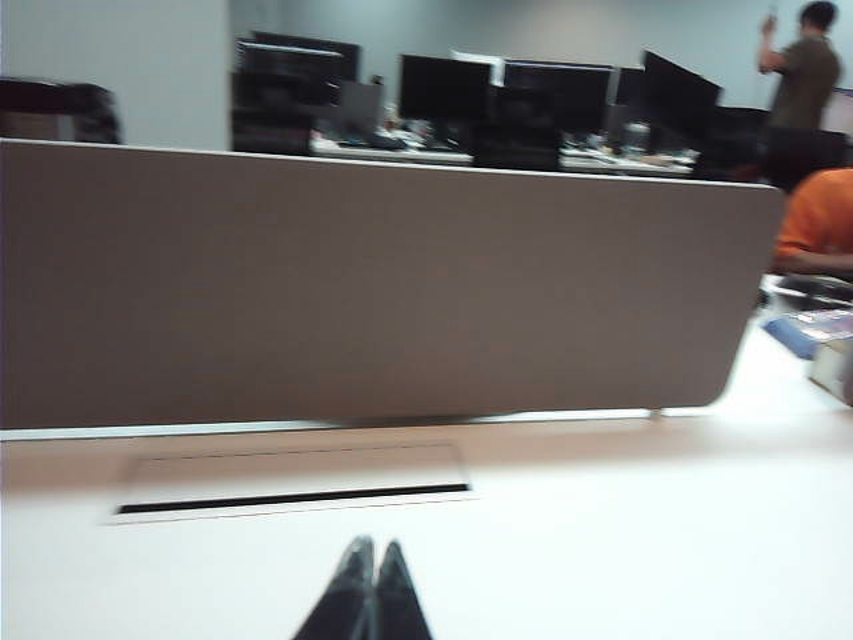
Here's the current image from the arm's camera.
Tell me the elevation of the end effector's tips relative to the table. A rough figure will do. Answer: I'd estimate 37 cm.
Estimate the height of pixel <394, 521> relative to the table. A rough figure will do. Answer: It's 0 cm up.
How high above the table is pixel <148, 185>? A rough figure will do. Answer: Its height is 31 cm.
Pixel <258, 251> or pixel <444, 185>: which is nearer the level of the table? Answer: It's pixel <258, 251>.
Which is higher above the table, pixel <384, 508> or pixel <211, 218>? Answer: Pixel <211, 218> is higher.
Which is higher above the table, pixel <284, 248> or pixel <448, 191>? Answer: Pixel <448, 191> is higher.
